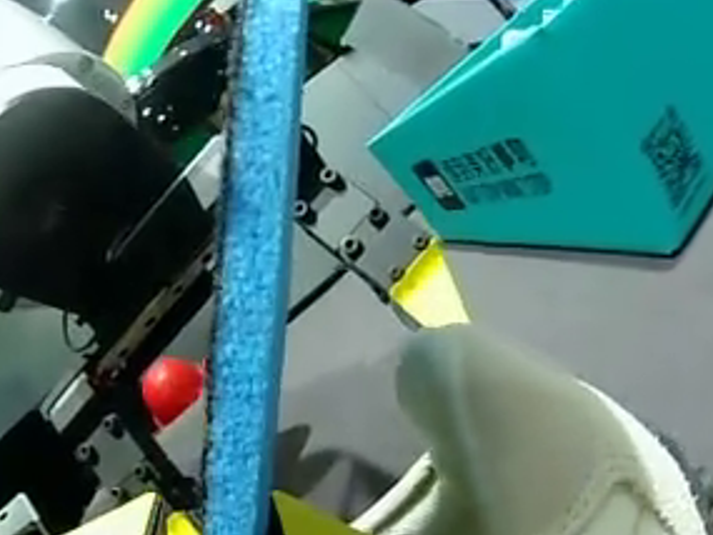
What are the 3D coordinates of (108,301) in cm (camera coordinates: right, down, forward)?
(-8.6, 1.1, 17.0)

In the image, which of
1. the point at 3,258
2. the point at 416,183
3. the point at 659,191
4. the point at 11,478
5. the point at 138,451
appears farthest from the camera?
the point at 11,478

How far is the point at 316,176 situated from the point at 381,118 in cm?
251.2

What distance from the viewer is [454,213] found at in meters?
0.514

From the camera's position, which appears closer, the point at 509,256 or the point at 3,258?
the point at 3,258

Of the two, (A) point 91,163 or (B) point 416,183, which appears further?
(B) point 416,183

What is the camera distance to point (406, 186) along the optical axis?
0.570 m

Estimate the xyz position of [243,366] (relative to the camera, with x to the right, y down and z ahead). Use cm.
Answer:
(-1.4, 1.3, 6.7)

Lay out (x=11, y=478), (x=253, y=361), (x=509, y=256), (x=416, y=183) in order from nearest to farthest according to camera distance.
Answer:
(x=253, y=361), (x=509, y=256), (x=416, y=183), (x=11, y=478)

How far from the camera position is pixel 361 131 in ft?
8.364

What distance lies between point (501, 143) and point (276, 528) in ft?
1.006

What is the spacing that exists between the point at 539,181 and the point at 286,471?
282mm

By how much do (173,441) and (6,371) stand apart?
2.141m

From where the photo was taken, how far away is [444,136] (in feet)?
1.348

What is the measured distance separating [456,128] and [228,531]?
359 mm

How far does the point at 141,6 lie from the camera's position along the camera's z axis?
5.721 meters

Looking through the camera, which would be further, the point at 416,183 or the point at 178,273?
the point at 416,183

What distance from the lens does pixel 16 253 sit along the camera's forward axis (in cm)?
13.0

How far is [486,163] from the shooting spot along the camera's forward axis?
1.261ft

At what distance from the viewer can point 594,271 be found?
0.322 metres

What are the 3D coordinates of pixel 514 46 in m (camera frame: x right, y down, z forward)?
(0.090, -0.115, 0.258)

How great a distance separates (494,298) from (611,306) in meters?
0.130

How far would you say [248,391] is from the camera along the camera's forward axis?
0.067 metres
